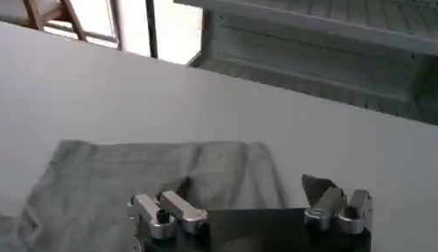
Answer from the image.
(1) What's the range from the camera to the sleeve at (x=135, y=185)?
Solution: Its depth is about 228 mm.
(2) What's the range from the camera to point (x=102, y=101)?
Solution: Its depth is about 314 mm.
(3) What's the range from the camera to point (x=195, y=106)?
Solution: Its depth is about 312 mm.
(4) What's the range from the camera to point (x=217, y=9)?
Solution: Its depth is about 858 mm.
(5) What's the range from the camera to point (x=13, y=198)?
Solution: Its depth is about 214 mm.
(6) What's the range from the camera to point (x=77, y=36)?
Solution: Its depth is about 1630 mm.
